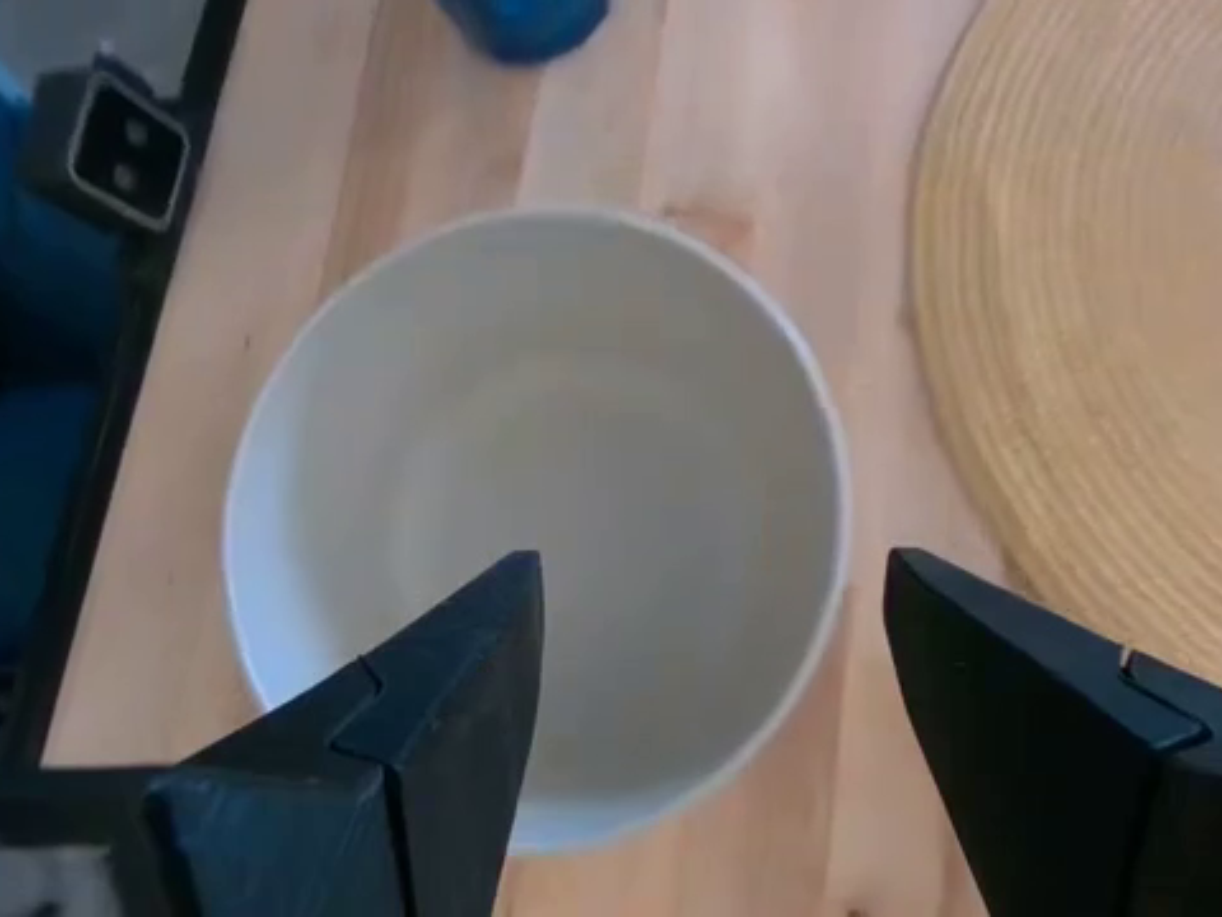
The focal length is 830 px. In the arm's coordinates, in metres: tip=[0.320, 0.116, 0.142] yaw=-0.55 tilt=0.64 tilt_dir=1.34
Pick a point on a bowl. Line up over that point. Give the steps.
Bowl: at (533, 510)
Going straight down, the gripper lands at: (805, 633)
Gap right in the image ≈ -0.088 m
Gap up in the image ≈ 0.041 m
Image right, in the arm's axes = (cos(yaw), sin(yaw)) = (cos(-0.55), sin(-0.55)) = (0.853, -0.523)
Image up, in the arm's axes = (-sin(yaw), cos(yaw)) = (0.523, 0.853)
Move = gap right × image right + gap up × image up = -0.088 × (0.853, -0.523) + 0.041 × (0.523, 0.853) = (-0.054, 0.081) m
Goal = tip + move = (0.320, 0.116) + (-0.054, 0.081) = (0.266, 0.197) m
Length of the move = √((-0.054)² + 0.081²) = 0.097 m
Already lined up (within 0.02 m)? 0.097 ≥ 0.02, so no
